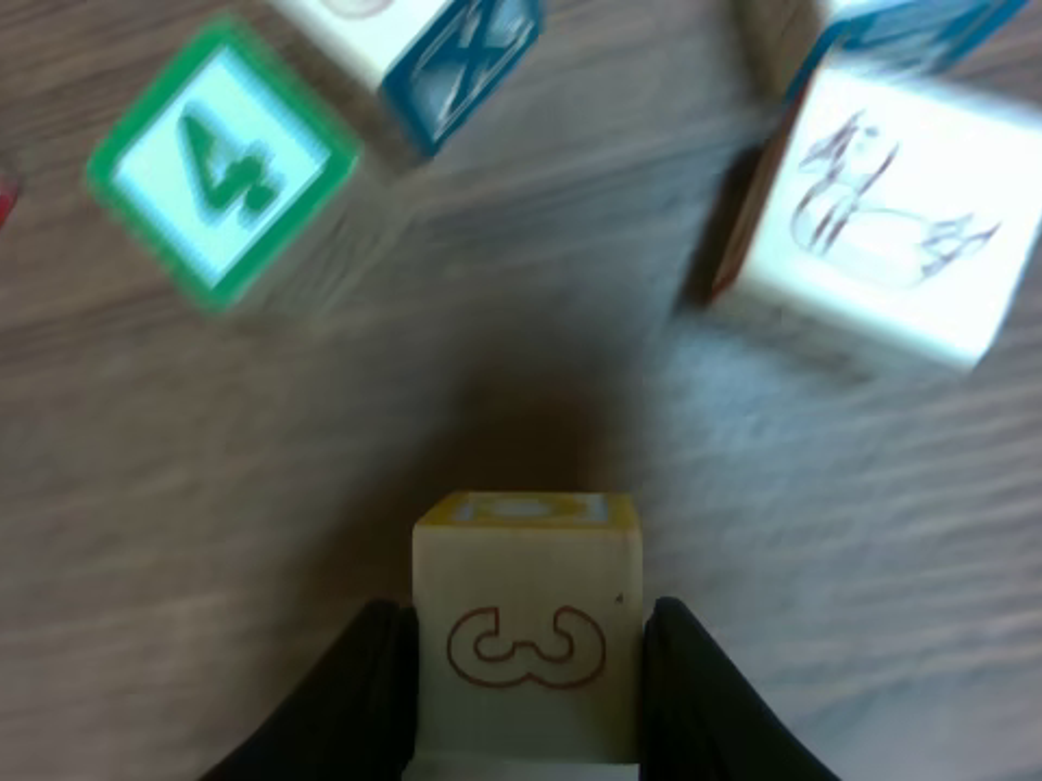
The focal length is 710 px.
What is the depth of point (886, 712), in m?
0.11
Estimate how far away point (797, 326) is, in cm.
10.1
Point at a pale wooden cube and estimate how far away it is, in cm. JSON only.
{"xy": [526, 556], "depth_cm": 8.4}
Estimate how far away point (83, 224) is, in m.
0.13
